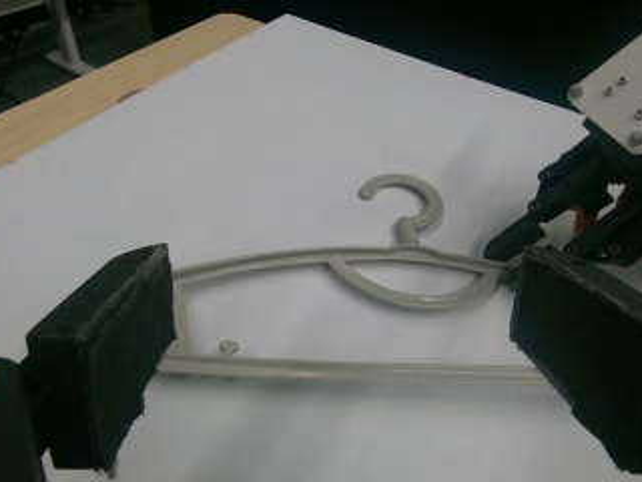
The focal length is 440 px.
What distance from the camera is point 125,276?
0.258 feet

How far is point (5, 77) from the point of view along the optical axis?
1601 mm

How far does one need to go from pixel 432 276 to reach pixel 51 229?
25.9 cm

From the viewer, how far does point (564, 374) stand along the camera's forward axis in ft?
0.28

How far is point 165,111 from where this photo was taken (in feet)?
1.28

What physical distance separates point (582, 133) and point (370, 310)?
0.33 meters

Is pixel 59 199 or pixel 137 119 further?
pixel 137 119

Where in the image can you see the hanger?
[322,258]

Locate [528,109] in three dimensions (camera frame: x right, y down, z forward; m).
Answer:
(0.219, -0.139, 0.467)

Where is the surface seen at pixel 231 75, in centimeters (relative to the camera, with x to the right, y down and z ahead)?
(-9.2, -17.1, 44.4)

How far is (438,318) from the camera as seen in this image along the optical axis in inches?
10.92

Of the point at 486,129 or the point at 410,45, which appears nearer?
the point at 486,129

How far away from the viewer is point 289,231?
1.019ft

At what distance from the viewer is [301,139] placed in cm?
38.6

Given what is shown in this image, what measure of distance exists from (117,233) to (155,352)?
23.0cm

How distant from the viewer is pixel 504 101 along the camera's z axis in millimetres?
472

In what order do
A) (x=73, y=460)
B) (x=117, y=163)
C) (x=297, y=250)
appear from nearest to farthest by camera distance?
1. (x=73, y=460)
2. (x=297, y=250)
3. (x=117, y=163)

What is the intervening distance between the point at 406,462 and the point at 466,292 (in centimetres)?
11.7
